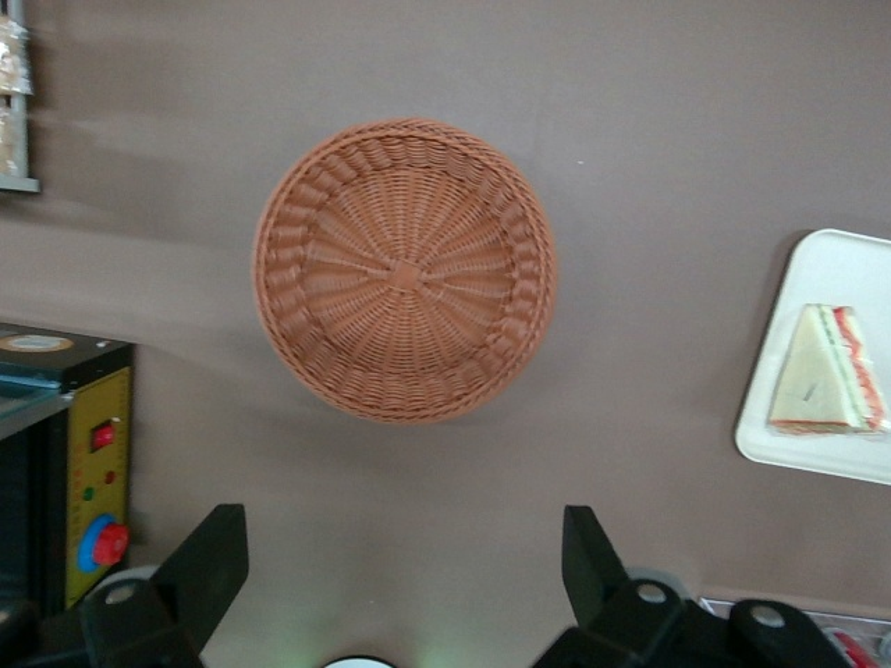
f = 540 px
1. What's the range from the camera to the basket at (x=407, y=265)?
The camera is 0.562 m from the basket at (x=407, y=265).
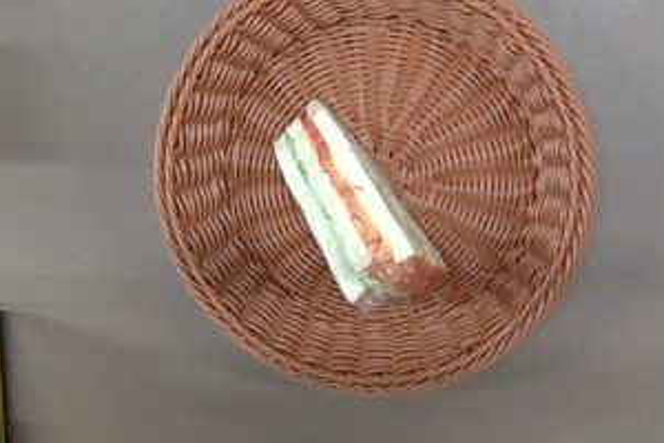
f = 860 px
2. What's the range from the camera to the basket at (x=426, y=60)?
The camera is 0.593 m from the basket at (x=426, y=60).
